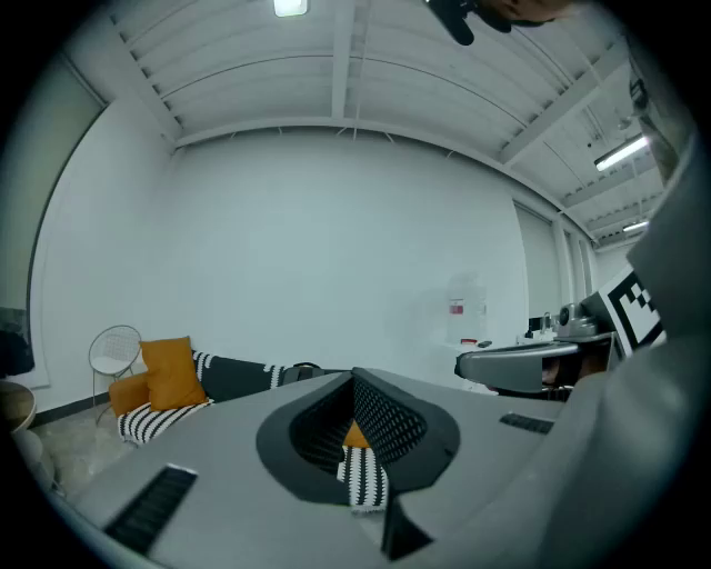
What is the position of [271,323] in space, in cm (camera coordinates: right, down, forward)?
(-58.6, 26.9, 107.0)

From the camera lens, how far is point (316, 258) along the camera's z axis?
3.829 feet

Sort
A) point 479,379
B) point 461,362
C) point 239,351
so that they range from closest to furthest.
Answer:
point 479,379
point 461,362
point 239,351

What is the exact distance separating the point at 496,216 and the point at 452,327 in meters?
1.413

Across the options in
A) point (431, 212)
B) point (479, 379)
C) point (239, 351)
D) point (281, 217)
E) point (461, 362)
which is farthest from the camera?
point (431, 212)

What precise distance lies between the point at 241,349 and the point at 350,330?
79.8 centimetres

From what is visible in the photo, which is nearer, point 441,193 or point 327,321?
point 327,321

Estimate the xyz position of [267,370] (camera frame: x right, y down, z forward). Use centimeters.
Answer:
(-59.5, 57.2, 97.1)

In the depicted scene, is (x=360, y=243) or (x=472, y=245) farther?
(x=472, y=245)

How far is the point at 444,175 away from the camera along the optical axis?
56.61 inches

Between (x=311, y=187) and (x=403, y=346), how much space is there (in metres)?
1.443

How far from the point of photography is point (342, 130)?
129.8 cm

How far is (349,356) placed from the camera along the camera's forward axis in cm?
111.0

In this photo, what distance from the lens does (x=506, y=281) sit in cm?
138.0

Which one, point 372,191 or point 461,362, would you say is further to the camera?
point 372,191

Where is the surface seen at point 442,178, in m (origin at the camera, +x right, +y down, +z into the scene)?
(0.876, -1.087, 1.427)

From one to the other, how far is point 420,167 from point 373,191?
24.94 inches

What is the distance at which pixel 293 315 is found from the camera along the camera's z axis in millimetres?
1099

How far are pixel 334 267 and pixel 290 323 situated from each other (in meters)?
0.502

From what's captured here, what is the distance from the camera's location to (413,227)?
1300mm

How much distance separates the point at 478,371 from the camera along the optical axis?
0.114 metres

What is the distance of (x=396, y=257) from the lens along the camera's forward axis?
4.083ft

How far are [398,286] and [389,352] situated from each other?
492mm
